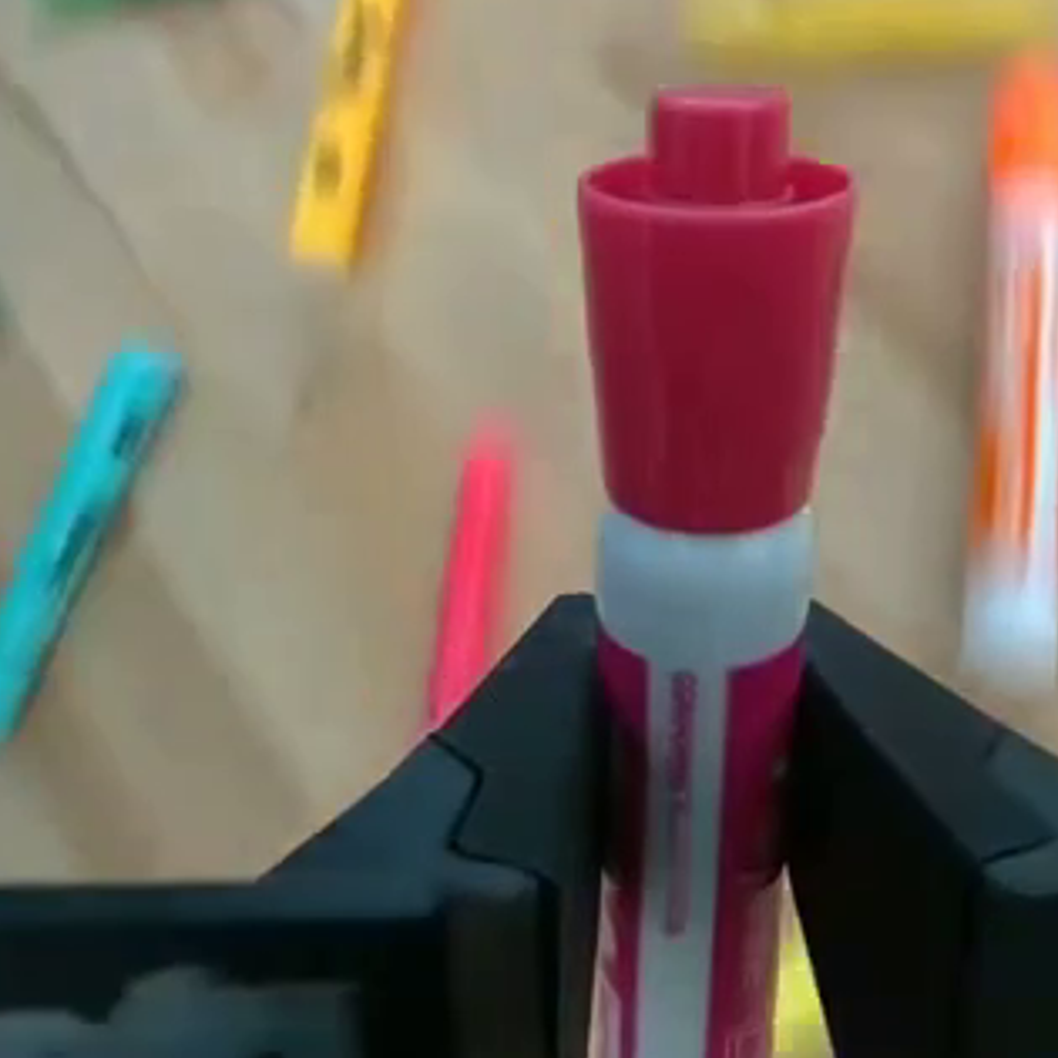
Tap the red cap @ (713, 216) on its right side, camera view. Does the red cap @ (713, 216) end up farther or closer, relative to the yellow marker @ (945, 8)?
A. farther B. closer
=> A
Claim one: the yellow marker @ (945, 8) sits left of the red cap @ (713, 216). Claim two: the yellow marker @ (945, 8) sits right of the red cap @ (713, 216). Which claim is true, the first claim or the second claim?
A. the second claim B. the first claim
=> A
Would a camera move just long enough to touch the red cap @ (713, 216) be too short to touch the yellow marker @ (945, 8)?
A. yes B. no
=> A
